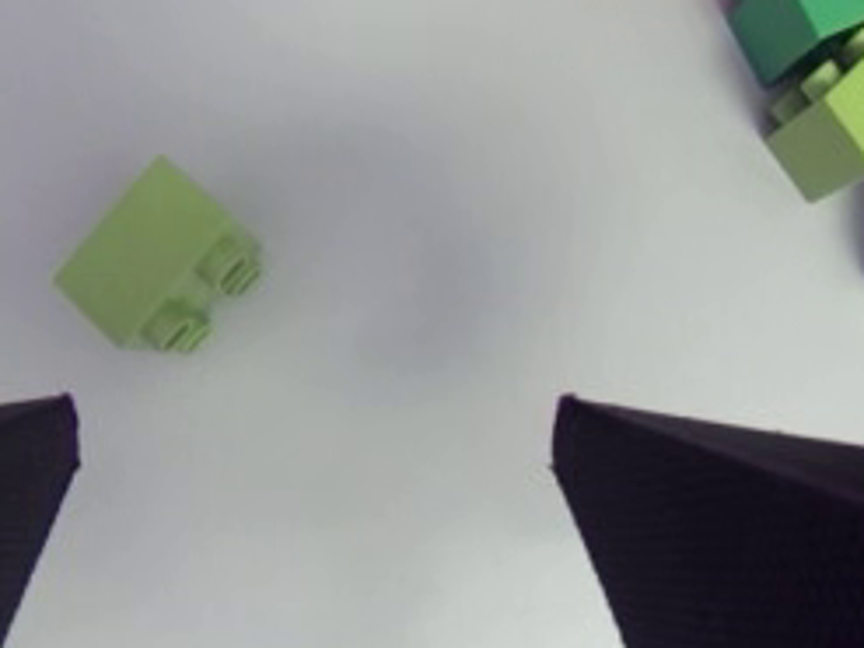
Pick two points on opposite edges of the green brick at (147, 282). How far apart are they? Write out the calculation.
Real span ≈ 3.1 cm
Edge pixels: (103, 331), (219, 205)
Apparent span = sqrt((219 - 103)^2 + (331 - 205)^2) = 171 px
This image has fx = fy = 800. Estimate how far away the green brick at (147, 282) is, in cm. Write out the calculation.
Distance from the camera = focal length * real span / apparent span = 800 * 3.1 / 171 = 14.5 cm
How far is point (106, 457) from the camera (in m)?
0.17
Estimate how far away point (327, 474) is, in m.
0.16
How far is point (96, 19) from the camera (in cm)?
18.7
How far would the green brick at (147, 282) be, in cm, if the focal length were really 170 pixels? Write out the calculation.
Distance from the camera = focal length * real span / apparent span = 170 * 3.1 / 171 = 3.1 cm
